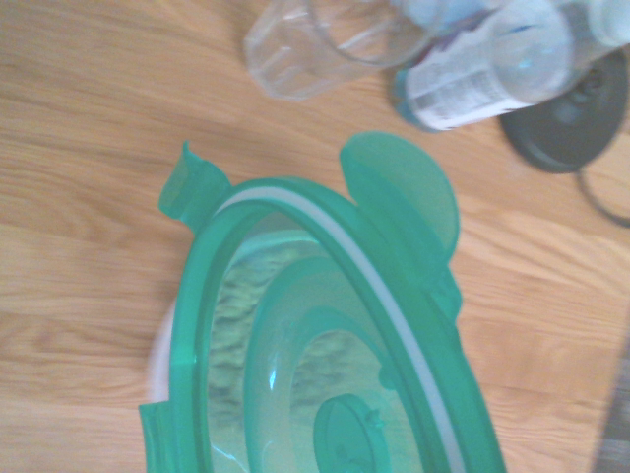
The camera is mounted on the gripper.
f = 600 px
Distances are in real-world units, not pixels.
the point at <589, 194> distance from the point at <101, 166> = 43 cm
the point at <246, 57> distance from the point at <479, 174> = 22 cm
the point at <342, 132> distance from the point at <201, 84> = 11 cm
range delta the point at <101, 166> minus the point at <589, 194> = -17 cm
